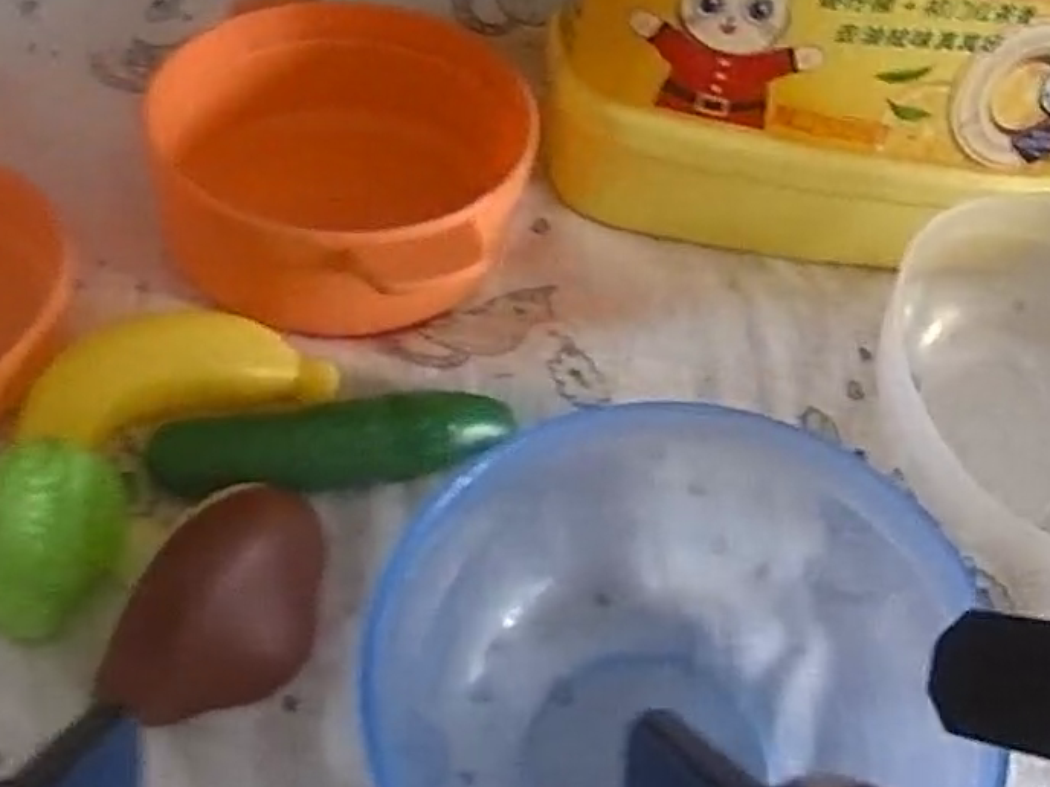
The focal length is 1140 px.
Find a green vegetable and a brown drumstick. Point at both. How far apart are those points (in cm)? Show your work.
Green vegetable: at (40, 528), depth ≈ 19.8 cm
Brown drumstick: at (223, 604), depth ≈ 20.2 cm
Difference in the image plane ≈ 3.6 cm
Depth difference = 20.2 - 19.8 = 0.4 cm
Distance = √(difference in the image plane² + depth difference²) = √(3.6² + 0.4²) = 3.6 cm
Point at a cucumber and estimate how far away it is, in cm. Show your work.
Location: (330, 444)
Opposite edges: (138, 470), (515, 425)
Apparent size = √((515 - 138)² + (470 - 425)²) = 380 px
True size ≈ 7.9 cm
Distance = focal length · true size / apparent size = 1140 · 7.9 / 380 = 23.7 cm
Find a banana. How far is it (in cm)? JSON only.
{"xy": [170, 375], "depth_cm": 22.8}
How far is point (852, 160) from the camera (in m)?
0.255
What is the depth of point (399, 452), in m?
0.233
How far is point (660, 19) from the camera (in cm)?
23.8
